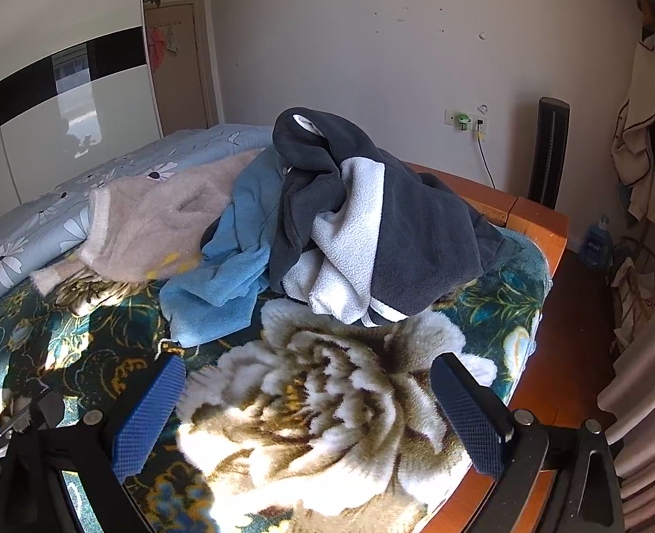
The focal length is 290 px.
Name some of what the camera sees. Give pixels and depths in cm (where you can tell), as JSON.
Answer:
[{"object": "light blue daisy duvet", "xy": [21, 239]}, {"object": "fluffy beige sweater", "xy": [155, 219], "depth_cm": 37.6}, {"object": "blue bottle", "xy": [596, 248]}, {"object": "light blue fleece", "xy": [231, 267], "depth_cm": 24.9}]

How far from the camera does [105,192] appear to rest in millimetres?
408

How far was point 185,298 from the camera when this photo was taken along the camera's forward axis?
0.895 ft

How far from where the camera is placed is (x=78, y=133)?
1118 mm

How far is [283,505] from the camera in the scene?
0.489 ft

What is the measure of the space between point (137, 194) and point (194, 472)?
1.600 feet

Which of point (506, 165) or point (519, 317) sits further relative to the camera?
point (506, 165)

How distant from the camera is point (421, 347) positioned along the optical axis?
0.25m

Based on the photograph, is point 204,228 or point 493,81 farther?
point 493,81

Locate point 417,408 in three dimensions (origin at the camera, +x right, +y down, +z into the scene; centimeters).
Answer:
(7.2, 11.0, 20.4)

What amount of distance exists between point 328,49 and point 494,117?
121.9 centimetres

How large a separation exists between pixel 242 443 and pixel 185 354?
111 mm

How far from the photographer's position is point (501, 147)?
1265 mm

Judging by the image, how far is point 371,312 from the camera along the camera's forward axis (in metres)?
0.23

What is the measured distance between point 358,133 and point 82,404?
400mm

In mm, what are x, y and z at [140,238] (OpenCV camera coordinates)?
(-272, -42, 366)

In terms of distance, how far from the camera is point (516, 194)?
1323 millimetres

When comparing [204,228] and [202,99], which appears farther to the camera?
[202,99]
